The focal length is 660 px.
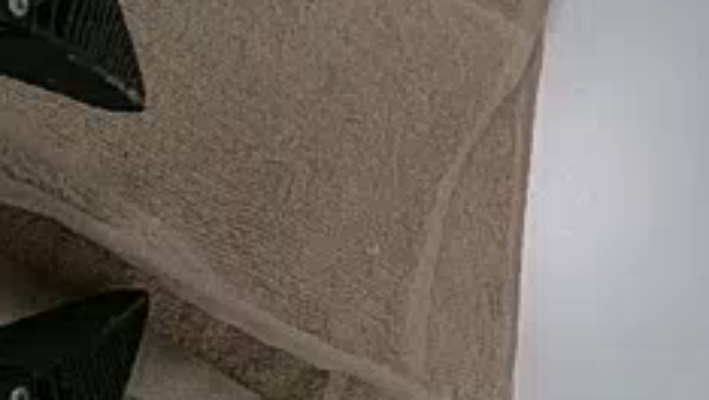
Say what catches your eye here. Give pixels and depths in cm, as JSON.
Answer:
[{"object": "raised hem", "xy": [240, 304], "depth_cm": 19.5}]

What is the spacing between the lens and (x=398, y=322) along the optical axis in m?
0.229

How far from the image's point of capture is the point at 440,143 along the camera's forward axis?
261 millimetres

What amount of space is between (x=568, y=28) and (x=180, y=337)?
258mm

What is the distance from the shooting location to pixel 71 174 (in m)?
0.191

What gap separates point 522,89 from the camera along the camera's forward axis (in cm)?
29.1

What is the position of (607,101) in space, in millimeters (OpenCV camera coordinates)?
(134, -52, 342)

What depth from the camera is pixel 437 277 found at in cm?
24.5

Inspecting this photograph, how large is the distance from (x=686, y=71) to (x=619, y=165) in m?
0.099

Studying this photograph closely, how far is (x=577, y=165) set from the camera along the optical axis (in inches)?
12.45

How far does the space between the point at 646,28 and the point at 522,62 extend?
0.134 m

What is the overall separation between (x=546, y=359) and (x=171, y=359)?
0.509ft

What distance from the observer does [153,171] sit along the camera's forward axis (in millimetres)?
207

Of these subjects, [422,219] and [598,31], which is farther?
[598,31]

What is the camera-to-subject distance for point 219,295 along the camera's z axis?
0.628 ft

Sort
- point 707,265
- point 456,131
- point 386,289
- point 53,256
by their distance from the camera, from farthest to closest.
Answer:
point 707,265, point 456,131, point 386,289, point 53,256

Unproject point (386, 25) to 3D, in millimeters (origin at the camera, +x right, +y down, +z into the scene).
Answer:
(13, -70, 265)

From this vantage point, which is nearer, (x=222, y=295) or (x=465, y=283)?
(x=222, y=295)
